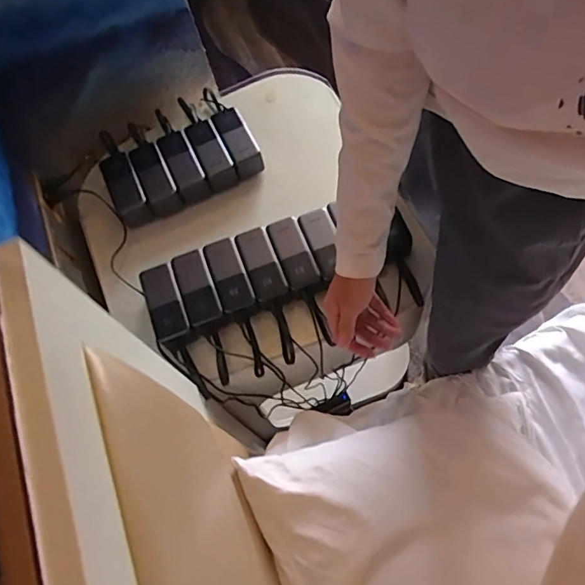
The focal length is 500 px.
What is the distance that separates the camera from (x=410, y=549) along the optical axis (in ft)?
1.904

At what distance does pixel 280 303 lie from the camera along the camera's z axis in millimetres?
791

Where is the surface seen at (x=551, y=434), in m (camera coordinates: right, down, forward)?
(0.392, 0.215, 0.722)

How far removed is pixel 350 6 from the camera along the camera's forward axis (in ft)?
1.384

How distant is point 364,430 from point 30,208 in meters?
0.612

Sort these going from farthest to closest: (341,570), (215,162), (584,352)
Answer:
1. (215,162)
2. (584,352)
3. (341,570)

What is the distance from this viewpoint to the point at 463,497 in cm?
62.9

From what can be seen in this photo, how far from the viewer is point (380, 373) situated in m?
1.164

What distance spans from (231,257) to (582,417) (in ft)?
1.954

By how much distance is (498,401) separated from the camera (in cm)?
74.8

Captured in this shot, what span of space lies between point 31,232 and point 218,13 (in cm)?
125.6

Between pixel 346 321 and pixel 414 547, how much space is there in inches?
11.44

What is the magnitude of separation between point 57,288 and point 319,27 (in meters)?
1.596

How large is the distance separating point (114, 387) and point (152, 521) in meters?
0.116

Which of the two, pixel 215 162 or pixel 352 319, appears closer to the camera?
pixel 352 319

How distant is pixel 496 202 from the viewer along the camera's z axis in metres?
0.496

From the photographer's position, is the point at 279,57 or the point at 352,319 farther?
the point at 279,57

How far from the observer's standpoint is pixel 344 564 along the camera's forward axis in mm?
574

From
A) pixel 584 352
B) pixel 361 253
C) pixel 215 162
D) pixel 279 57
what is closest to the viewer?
pixel 361 253

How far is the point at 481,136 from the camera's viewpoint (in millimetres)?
410

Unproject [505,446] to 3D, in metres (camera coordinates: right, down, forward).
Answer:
(0.306, 0.221, 0.687)

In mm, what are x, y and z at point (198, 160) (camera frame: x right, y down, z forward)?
(-158, -225, 885)

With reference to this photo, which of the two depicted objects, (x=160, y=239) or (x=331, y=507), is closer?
(x=331, y=507)
